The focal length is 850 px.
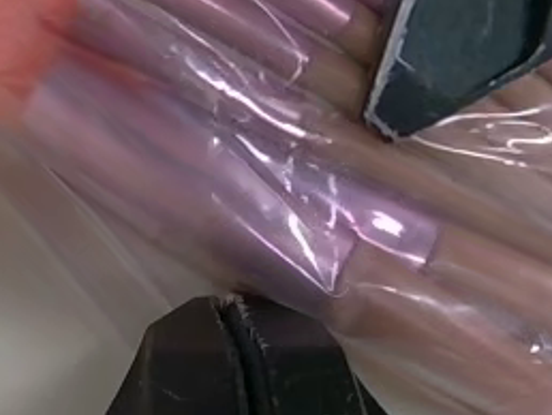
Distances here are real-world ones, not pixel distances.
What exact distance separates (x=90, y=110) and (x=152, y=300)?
0.074 feet

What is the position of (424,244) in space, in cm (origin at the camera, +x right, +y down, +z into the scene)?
(1.7, 0.4, 10.2)

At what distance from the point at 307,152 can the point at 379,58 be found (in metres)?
0.013

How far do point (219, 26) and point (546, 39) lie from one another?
0.117ft

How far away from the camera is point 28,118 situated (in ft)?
0.295

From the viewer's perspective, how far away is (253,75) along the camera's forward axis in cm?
9.9

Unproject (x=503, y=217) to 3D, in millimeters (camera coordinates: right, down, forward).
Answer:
(27, 1, 108)

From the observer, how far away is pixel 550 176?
0.113 metres

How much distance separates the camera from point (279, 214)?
3.75 inches

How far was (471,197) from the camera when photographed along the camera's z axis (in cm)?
10.7

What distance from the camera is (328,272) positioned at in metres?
0.095

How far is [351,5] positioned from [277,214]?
0.089 ft

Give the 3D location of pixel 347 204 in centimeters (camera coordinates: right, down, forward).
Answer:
(0.8, 0.0, 9.9)

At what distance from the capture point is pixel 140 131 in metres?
0.092

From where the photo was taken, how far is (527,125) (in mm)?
113

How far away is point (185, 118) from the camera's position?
9.5 centimetres
